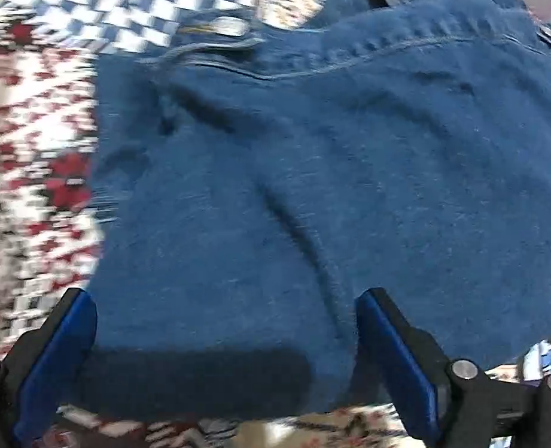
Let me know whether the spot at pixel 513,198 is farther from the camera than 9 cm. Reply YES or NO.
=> YES
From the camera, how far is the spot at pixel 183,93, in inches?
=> 6.9
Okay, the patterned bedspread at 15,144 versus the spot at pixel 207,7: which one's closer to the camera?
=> patterned bedspread at 15,144
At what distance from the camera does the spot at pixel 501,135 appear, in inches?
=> 7.0
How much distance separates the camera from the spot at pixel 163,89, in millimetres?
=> 184
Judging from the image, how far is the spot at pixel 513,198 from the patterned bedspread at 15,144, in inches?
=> 10.8
